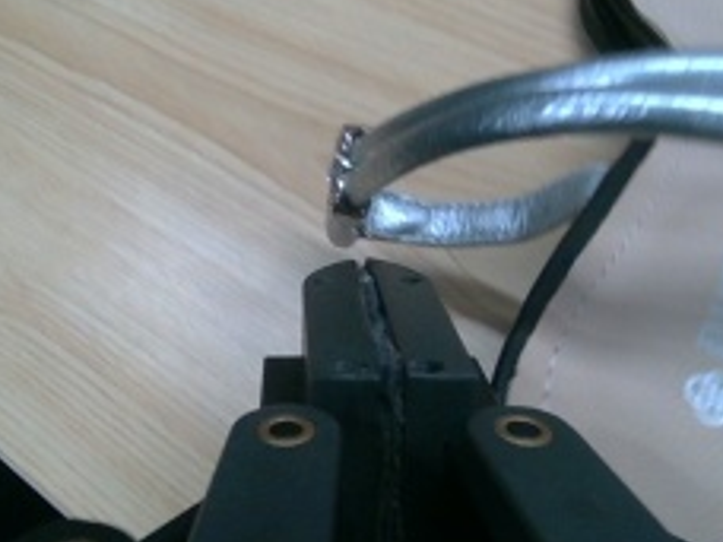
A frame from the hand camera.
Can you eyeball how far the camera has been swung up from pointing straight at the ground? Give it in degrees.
31 deg
